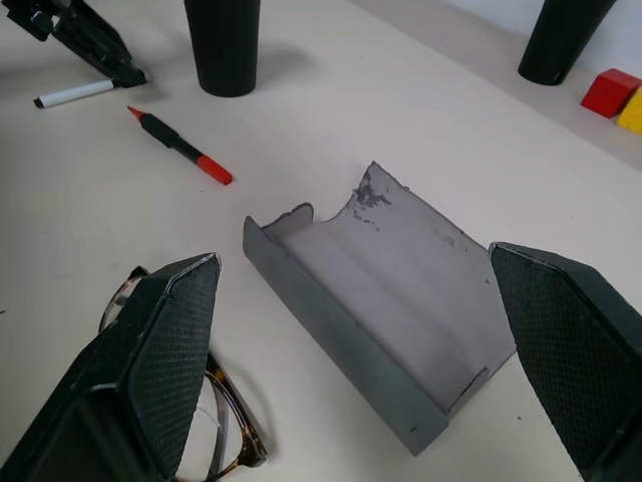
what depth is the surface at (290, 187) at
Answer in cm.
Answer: I'd say 31.9 cm.
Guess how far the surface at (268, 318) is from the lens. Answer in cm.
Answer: Roughly 23.5 cm from the viewpoint.
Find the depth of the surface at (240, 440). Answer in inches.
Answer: It's about 7.4 in away.
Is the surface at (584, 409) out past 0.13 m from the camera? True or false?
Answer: false
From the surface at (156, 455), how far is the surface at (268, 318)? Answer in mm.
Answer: Looks like 171 mm.
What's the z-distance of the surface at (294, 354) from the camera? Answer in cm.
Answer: Looks like 22.1 cm.
